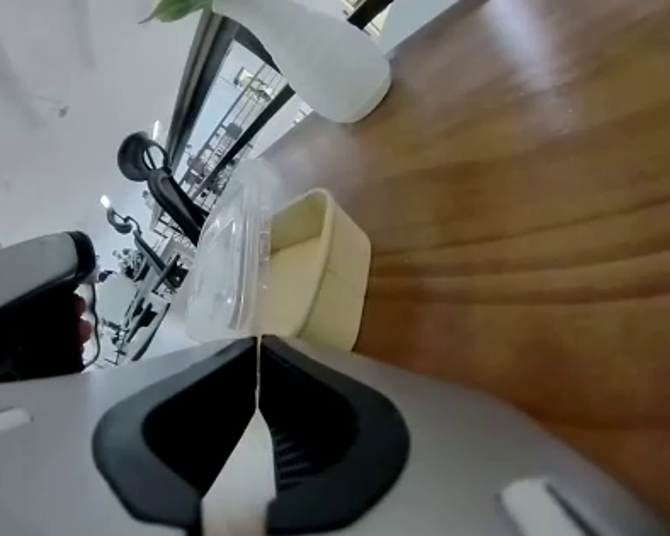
The surface at 412,65 — depth? Roughly is fine.
Answer: Approximately 22 centimeters
The surface at 385,96 — depth? Roughly is fine.
Answer: Approximately 24 centimeters
The surface at 131,4 — depth? Roughly is fine.
Answer: Approximately 192 centimeters
The surface at 312,75 — depth? Roughly is fine.
Answer: Approximately 22 centimeters
The surface at 123,94 — depth? Roughly is fine.
Answer: Approximately 268 centimeters
The surface at 60,222 — depth? Roughly is fine.
Answer: Approximately 270 centimeters
The surface at 385,118 is how far from the camera? Roughly is fine.
Answer: Approximately 23 centimeters
How much distance lies between the surface at 60,222 and the surface at 123,94, point to point? Roughly is fine.
Answer: Approximately 252 centimeters
